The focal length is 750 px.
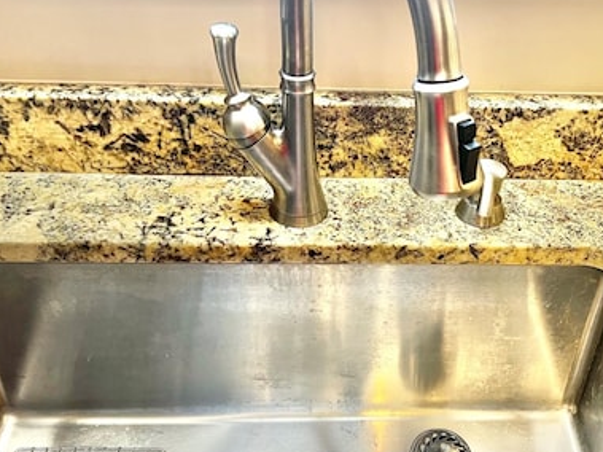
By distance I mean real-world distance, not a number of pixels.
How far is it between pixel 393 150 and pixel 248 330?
255 millimetres

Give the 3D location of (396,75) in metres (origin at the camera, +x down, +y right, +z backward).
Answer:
(-0.17, 0.11, -0.82)

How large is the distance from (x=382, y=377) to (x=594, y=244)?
27 cm

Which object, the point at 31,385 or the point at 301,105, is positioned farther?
the point at 31,385

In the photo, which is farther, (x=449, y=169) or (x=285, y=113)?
(x=285, y=113)

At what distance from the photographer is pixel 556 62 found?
815 mm

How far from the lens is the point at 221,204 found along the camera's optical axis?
2.64 feet

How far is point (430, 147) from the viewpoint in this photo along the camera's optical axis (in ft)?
1.75

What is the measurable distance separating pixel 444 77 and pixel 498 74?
347mm

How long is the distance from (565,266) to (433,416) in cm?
23

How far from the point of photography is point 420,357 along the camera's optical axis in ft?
2.69

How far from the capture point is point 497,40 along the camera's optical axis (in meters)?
0.80

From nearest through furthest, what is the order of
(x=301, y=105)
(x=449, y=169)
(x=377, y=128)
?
(x=449, y=169)
(x=301, y=105)
(x=377, y=128)

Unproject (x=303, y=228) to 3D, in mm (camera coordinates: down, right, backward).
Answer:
(3, 2, -766)

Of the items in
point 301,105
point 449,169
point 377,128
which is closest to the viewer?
point 449,169

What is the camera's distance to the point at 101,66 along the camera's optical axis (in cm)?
82

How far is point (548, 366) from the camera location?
817mm

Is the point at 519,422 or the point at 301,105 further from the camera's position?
the point at 519,422

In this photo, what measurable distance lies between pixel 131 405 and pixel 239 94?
0.38 metres

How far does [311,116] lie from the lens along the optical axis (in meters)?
0.70

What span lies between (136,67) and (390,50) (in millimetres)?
274

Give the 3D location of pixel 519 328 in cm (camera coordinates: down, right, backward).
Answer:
(11, 24, -80)

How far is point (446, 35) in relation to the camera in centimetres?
50
